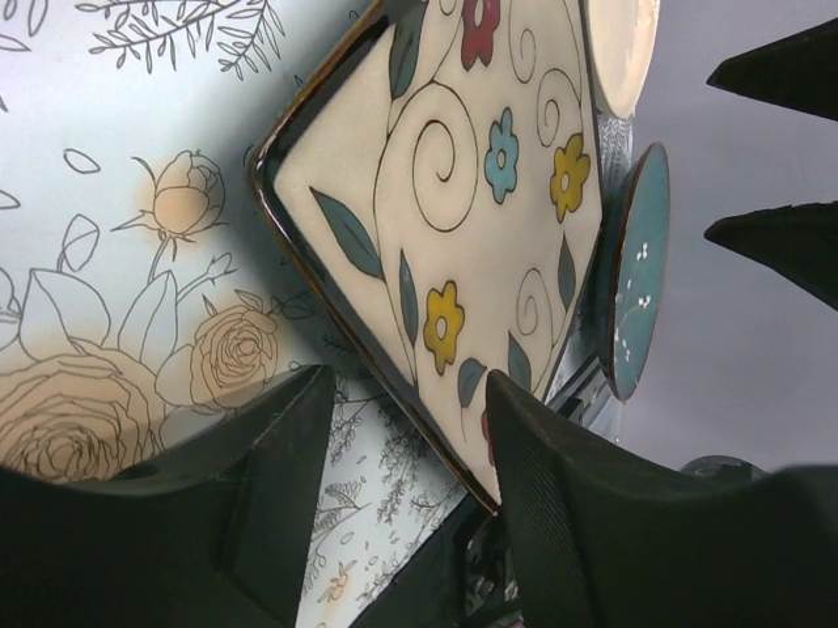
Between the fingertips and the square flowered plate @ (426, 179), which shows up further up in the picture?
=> The square flowered plate @ (426, 179) is further up in the picture.
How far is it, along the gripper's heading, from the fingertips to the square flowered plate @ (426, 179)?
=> The square flowered plate @ (426, 179) is 61 millimetres ahead.
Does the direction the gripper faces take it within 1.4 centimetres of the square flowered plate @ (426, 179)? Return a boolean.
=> false
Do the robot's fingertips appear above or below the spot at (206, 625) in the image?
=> In the image, the robot's fingertips are above the spot at (206, 625).
